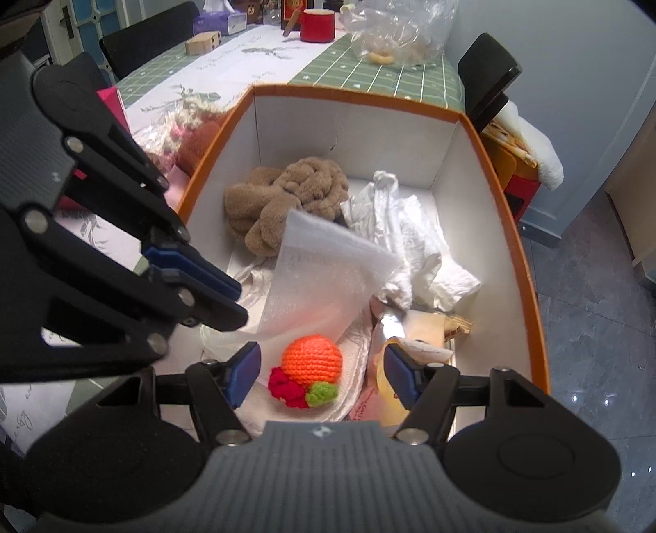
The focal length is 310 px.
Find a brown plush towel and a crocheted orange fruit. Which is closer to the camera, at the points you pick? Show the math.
Brown plush towel: pixel (313, 184), depth ~ 25.9 cm
Crocheted orange fruit: pixel (310, 359), depth ~ 19.5 cm
Comparison: 19.5 < 25.9
Closer: crocheted orange fruit
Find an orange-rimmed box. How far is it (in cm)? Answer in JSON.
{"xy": [431, 146], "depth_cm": 29.7}
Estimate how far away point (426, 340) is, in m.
0.208
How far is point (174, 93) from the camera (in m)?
0.468
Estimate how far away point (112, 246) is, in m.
0.284
